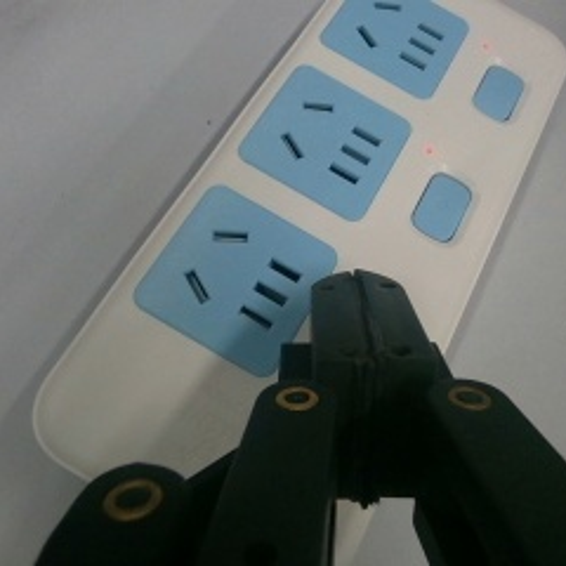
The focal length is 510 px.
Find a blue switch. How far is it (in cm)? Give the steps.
Position in the image: (503, 86)
Edge pixels: (482, 84), (517, 102)
Size in pixels = sqrt((517 - 482)**2 + (102 - 84)**2) = 39 px
True size ~ 1.1 cm
Distance = focal length * true size / size in pixels = 510 * 1.1 / 39 = 14.4 cm
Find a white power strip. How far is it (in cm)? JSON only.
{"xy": [359, 173], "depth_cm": 12.7}
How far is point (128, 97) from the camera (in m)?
0.159
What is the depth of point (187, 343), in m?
0.108
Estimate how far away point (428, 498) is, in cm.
7.4
